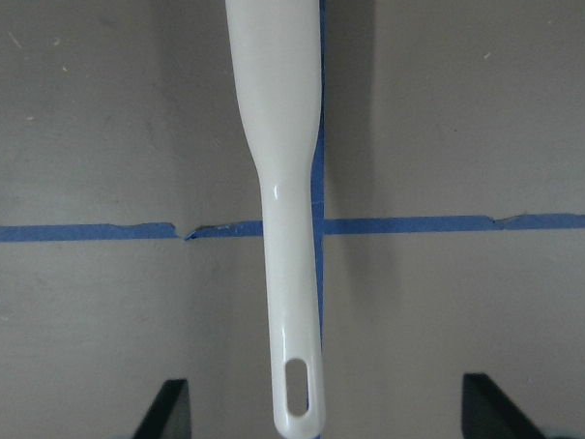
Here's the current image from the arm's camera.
closer to camera (the point at (41, 317) vs the point at (462, 56))	point at (462, 56)
the point at (511, 60) vs the point at (370, 319) closest	point at (511, 60)
the point at (554, 200) depth estimate (inches)	10.6
the point at (554, 200) ↔ the point at (462, 56) distance (inches)	4.1
estimated depth of the point at (162, 376) (inches)	11.7
